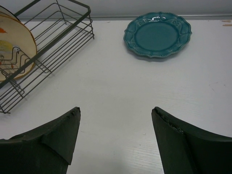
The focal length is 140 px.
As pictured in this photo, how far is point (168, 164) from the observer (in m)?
0.102

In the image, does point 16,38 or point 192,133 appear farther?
point 16,38

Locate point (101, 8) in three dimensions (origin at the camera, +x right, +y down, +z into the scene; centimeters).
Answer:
(-6.9, -32.7, 58.2)

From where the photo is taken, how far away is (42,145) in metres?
0.074

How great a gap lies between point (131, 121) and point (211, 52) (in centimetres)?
29.3

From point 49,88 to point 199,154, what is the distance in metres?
0.444

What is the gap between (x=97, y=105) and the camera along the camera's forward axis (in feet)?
1.232

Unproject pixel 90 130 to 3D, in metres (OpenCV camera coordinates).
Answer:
(-0.066, 0.104, 0.345)

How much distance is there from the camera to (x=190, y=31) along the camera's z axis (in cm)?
41.3

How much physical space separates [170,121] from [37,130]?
3.44 inches

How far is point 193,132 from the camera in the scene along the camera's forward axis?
79 millimetres

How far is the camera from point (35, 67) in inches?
19.22

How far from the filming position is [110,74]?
41.7 centimetres

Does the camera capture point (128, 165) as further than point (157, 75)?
No

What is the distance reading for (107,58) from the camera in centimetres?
45.1

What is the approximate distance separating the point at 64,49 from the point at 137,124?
1.197 feet

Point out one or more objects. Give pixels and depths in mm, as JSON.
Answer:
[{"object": "cream floral plate", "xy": [14, 47], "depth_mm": 431}]
